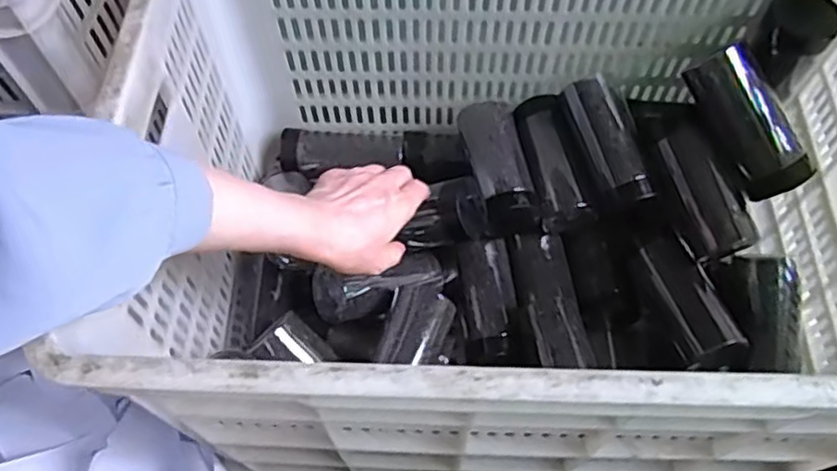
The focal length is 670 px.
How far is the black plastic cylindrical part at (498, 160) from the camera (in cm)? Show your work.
Opposite edges: (479, 103), (515, 234)
Real size ~ 15.4 cm
Apparent size = sqrt((515 - 479)**2 + (234 - 103)**2) = 136 px
Depth = focal length * real size / apparent size = 670 * 15.4 / 136 = 75.9 cm
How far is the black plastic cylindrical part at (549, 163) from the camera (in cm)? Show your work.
Opposite edges: (535, 96), (571, 230)
Real size ~ 15.4 cm
Apparent size = sqrt((571 - 535)**2 + (230 - 96)**2) = 139 px
Depth = focal length * real size / apparent size = 670 * 15.4 / 139 = 74.2 cm
